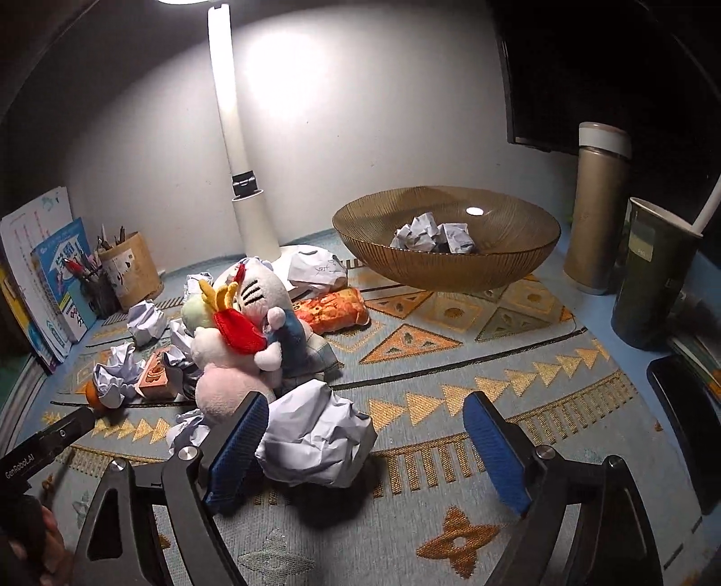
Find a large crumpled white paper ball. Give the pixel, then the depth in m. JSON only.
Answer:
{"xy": [316, 442], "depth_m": 0.123}

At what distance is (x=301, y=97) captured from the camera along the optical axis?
0.997 ft

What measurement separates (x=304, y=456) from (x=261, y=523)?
6.6cm

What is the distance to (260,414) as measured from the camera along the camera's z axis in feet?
0.332

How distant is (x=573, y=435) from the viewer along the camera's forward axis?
0.137 meters

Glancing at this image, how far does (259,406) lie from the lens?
10.2 centimetres

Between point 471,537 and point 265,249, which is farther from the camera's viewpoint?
point 265,249

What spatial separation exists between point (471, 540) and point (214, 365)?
17.5 cm

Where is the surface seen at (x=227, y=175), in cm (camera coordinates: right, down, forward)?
(-21.4, -22.6, 35.7)

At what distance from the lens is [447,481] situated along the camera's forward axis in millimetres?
136

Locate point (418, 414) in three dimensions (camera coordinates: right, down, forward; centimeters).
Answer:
(3.7, 6.5, 17.8)

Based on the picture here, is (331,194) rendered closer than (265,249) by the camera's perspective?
No

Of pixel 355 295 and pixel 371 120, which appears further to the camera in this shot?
pixel 371 120

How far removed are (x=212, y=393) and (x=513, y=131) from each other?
0.418 metres

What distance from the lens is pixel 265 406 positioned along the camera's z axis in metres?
0.109

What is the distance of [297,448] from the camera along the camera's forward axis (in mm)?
118

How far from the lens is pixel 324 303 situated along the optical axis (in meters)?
0.258

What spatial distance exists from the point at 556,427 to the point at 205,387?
0.223 metres
